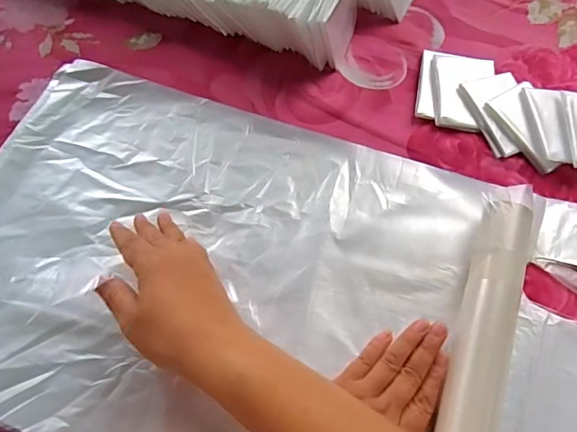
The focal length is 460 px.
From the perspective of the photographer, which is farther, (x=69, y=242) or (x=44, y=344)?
(x=69, y=242)

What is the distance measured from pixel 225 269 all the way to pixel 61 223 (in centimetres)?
15.1

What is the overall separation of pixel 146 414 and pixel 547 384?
29.7 centimetres

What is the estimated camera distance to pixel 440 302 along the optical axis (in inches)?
14.31

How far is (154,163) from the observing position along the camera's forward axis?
16.78 inches

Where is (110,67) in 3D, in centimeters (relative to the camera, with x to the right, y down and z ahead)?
(-17.9, -15.1, 46.4)

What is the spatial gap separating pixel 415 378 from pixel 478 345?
51 mm

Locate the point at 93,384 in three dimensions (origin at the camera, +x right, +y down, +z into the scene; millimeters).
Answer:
(-144, 123, 352)

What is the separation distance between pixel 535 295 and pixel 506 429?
105mm

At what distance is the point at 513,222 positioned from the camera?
0.361 meters

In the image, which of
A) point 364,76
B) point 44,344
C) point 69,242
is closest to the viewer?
point 44,344

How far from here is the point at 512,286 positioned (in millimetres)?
344

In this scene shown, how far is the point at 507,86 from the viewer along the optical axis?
44.0cm

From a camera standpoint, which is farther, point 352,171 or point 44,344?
point 352,171

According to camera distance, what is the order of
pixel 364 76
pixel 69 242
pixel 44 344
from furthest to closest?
1. pixel 364 76
2. pixel 69 242
3. pixel 44 344

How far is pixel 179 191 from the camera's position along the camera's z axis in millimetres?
414

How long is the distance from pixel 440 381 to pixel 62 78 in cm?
43.7

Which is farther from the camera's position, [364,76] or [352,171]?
[364,76]

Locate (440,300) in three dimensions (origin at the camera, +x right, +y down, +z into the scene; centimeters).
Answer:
(12.1, 6.6, 36.4)

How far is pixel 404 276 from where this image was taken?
37.4 centimetres

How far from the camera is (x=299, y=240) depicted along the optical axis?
391 millimetres

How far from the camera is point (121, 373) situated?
35.6cm

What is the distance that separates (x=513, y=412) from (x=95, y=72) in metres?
0.475
